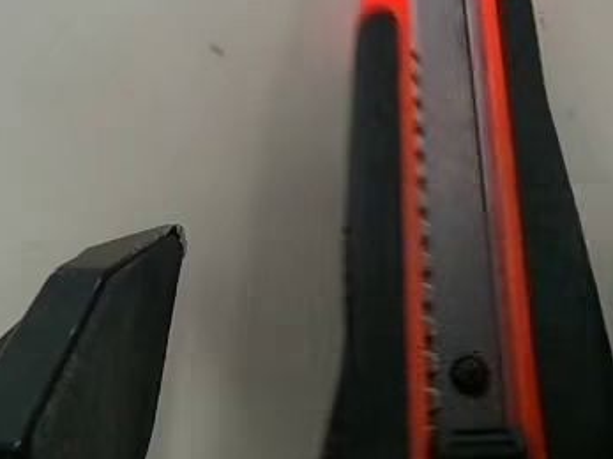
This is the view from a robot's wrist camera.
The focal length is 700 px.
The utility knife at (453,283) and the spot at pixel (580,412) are 22 mm apart.
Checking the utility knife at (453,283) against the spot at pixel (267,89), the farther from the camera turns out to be the spot at pixel (267,89).
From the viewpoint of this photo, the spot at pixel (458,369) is 85 mm away.
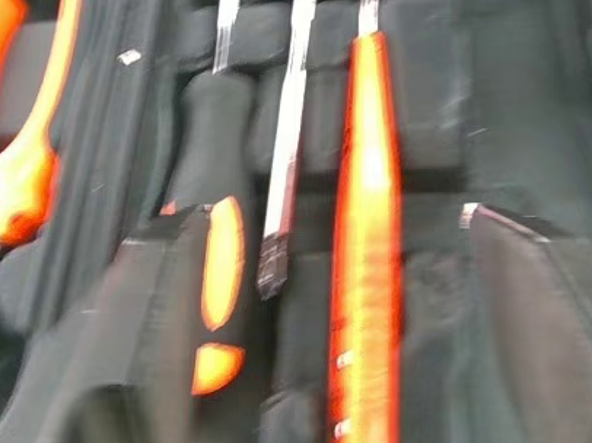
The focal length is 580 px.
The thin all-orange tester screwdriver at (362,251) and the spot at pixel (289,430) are 41 mm apart.
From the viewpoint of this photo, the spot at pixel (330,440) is 124 mm away.
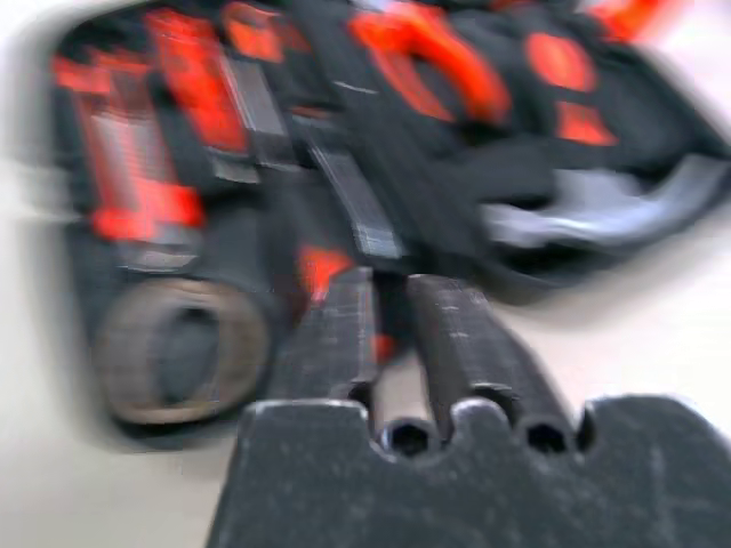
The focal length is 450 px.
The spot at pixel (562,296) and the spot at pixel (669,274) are 54 mm apart.
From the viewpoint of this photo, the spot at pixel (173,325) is 167 mm away.
